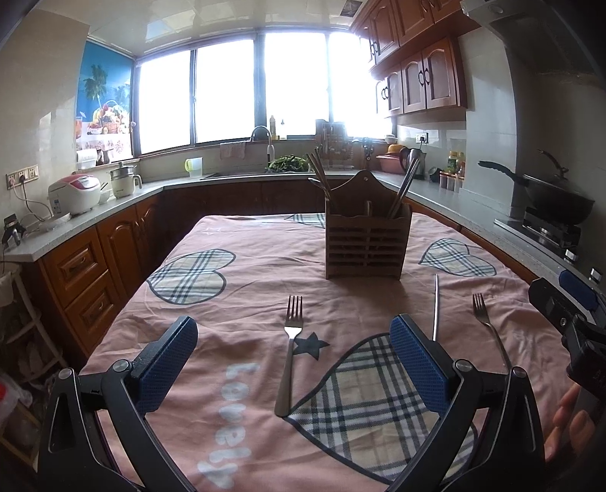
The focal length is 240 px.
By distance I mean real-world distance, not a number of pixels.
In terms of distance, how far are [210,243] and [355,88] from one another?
2.162 meters

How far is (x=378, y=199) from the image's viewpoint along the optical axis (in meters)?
0.410

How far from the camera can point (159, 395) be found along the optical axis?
0.061 metres

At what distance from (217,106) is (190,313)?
220.7cm

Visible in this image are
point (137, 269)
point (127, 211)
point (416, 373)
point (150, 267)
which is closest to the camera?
point (416, 373)

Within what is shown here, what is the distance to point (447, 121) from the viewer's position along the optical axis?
1229 mm

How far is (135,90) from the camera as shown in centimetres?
156.2

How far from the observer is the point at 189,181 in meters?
1.475

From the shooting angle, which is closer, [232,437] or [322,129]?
[232,437]

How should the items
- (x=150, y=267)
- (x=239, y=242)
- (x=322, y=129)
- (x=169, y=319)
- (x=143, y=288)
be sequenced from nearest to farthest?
1. (x=169, y=319)
2. (x=143, y=288)
3. (x=239, y=242)
4. (x=150, y=267)
5. (x=322, y=129)

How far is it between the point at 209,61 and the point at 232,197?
5.158 ft

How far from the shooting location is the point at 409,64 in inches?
42.57

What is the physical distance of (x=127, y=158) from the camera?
1.709 m

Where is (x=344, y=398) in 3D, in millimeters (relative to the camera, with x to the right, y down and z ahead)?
(43, 152, 197)

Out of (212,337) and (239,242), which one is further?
(239,242)

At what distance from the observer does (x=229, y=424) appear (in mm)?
164

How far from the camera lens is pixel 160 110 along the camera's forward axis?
176.3cm

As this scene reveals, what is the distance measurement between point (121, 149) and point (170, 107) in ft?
2.084

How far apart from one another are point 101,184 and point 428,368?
1.885 metres

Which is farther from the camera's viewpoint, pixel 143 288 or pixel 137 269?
pixel 137 269

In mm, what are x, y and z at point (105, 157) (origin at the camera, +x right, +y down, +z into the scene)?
(-1568, -727, 1284)

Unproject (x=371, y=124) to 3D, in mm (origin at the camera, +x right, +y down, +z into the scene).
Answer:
(671, -1177, 2002)

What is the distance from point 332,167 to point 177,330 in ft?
6.126
